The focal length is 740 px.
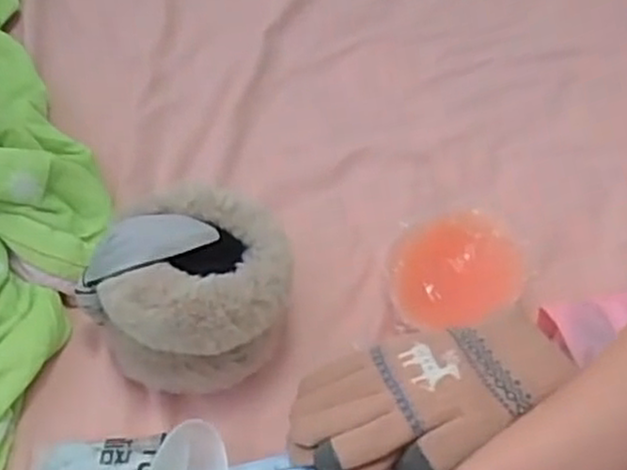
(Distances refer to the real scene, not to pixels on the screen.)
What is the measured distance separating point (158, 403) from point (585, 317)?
32.8 centimetres

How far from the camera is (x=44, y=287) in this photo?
602mm

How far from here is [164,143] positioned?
27.95 inches

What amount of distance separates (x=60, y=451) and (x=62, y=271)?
146 mm

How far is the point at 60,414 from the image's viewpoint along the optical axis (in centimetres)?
55.4

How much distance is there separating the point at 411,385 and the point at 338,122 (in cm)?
31.7

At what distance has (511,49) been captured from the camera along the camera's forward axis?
830 millimetres

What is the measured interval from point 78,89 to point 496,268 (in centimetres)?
43.5

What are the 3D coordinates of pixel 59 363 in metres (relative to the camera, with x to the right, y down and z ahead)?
(-0.201, 0.102, 0.581)

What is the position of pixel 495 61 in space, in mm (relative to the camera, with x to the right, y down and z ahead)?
(196, -187, 811)

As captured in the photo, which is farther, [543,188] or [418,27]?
[418,27]

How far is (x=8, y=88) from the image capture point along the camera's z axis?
69.2 centimetres

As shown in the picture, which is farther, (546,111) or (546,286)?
(546,111)

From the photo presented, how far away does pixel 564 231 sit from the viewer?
67.7 cm

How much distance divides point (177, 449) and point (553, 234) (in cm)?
37.8

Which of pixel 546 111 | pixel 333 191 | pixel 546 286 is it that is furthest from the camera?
pixel 546 111

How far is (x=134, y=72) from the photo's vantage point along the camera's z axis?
768 millimetres

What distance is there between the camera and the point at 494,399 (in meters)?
0.51

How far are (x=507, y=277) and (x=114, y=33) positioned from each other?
1.572ft

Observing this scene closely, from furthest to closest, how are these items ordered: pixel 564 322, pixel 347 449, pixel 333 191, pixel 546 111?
1. pixel 546 111
2. pixel 333 191
3. pixel 564 322
4. pixel 347 449

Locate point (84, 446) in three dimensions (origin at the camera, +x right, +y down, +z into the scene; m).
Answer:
(-0.168, 0.155, 0.538)

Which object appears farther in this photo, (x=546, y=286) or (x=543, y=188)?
(x=543, y=188)

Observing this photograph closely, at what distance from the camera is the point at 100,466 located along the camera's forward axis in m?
0.52
